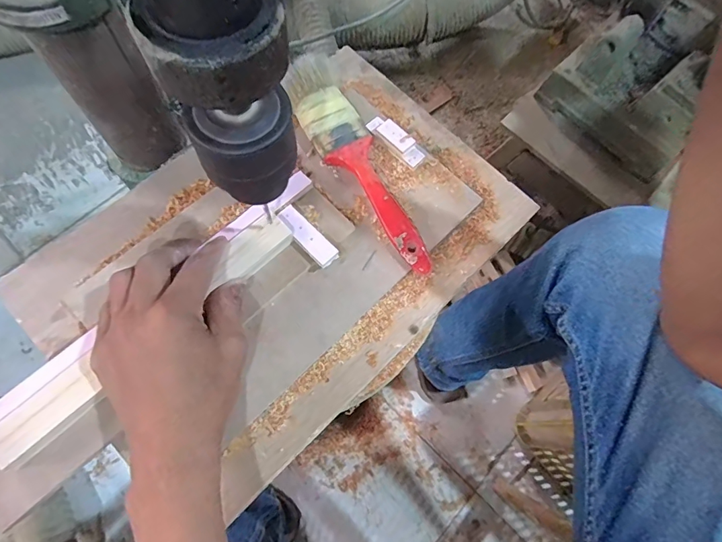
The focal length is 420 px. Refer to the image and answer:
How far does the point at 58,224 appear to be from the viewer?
83.2 cm

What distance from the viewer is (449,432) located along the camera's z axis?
29.81 inches

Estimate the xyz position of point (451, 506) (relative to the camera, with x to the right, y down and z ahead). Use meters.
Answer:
(0.153, 0.397, 0.715)

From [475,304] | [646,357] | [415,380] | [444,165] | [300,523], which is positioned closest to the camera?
[646,357]

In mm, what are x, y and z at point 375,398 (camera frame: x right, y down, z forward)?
(26, 229, 762)

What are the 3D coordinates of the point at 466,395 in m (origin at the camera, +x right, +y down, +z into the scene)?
(0.193, 0.228, 0.779)

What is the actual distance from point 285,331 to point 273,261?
0.054 meters

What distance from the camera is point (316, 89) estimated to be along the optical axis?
1.209 ft

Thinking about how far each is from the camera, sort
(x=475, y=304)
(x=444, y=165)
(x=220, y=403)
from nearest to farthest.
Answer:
(x=220, y=403), (x=444, y=165), (x=475, y=304)

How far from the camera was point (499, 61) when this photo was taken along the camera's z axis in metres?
1.058

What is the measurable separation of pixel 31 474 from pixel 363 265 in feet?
0.839

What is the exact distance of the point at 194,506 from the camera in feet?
0.714

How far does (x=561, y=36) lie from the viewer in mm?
1080

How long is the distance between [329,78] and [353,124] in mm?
49

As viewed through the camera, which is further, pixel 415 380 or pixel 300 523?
pixel 415 380

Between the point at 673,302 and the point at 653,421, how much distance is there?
10.7 cm

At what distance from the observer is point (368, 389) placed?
0.322 meters

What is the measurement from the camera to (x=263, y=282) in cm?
32.2

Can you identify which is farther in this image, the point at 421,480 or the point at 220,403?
the point at 421,480

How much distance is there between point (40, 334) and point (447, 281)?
1.005ft

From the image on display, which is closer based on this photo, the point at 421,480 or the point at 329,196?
the point at 329,196

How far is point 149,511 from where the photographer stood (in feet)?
0.726

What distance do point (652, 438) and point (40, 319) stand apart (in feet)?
1.507
